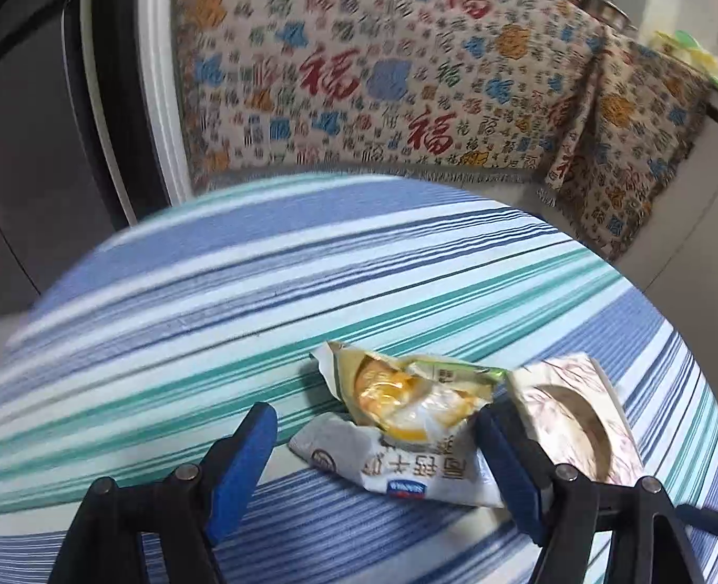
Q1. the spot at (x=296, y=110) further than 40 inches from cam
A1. no

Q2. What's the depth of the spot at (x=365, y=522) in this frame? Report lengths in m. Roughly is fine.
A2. ~0.11 metres

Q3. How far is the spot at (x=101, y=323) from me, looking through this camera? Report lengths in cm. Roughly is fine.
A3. ~16 centimetres

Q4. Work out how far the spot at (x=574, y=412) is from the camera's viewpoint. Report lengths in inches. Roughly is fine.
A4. ~4 inches

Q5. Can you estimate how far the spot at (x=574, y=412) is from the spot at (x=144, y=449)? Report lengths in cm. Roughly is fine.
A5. ~21 centimetres

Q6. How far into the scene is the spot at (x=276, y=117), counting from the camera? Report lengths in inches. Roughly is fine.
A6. ~23 inches

